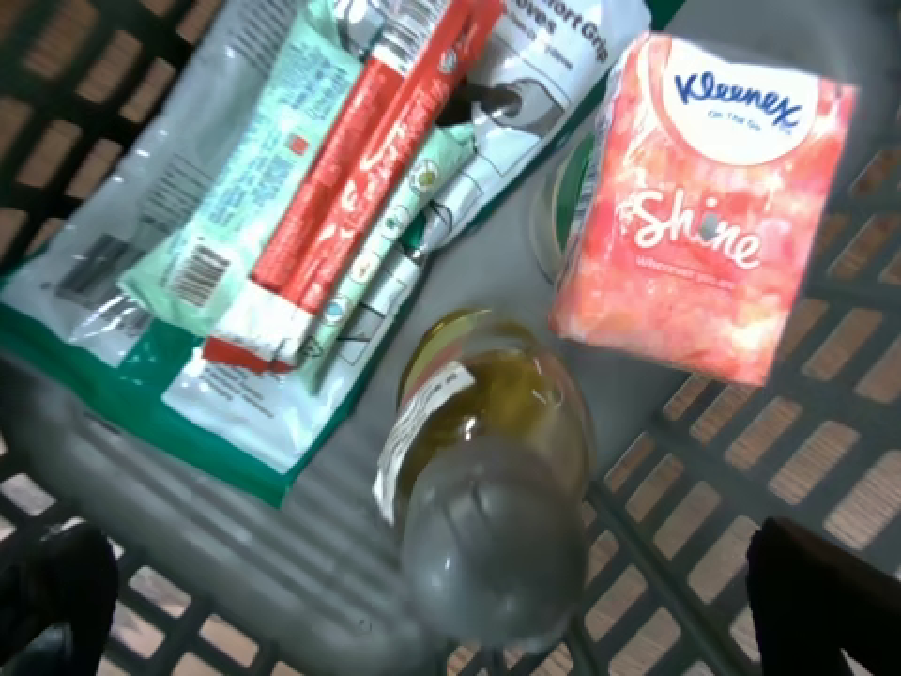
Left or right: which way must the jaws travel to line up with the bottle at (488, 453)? Right
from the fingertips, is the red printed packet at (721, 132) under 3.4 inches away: No
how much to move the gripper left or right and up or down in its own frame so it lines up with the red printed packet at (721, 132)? 2.6 inches to the right, 2.1 inches up
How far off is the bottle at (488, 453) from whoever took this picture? 4.2 inches
